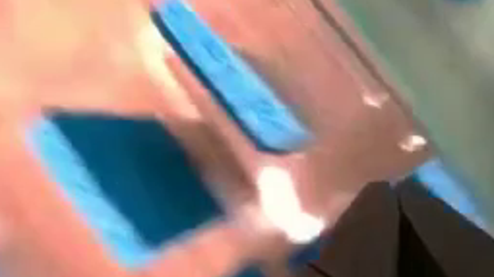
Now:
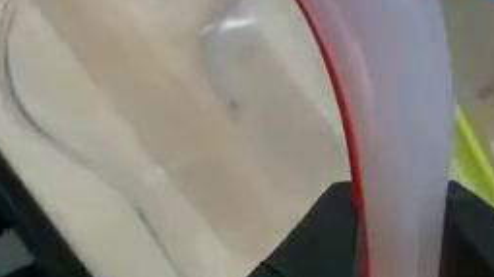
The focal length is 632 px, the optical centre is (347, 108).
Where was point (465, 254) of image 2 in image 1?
on the gripper
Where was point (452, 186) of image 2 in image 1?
on the gripper
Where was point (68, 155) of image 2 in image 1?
out of view
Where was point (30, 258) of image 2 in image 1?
out of view
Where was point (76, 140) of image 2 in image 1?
out of view
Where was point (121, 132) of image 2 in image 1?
out of view
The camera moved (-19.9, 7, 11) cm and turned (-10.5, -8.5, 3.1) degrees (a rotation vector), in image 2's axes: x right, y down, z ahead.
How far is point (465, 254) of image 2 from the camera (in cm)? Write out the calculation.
Match in image 1: it moves with the camera, so can't triangulate
Depth ≈ 8.3 cm
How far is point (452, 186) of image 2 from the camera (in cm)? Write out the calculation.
Match in image 1: it moves with the camera, so can't triangulate
Depth ≈ 10.2 cm
